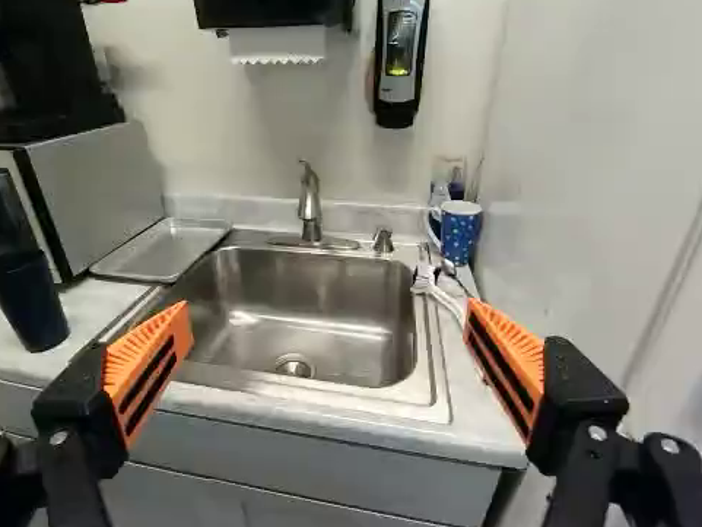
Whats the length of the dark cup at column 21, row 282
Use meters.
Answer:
0.176 meters or so.
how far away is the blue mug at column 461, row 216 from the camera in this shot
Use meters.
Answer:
Close to 0.773 meters.
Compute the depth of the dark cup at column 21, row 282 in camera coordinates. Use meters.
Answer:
The camera is 0.553 meters from the dark cup at column 21, row 282.
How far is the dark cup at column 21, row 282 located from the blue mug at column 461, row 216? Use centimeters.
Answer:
About 82.8 centimeters, straight-line.
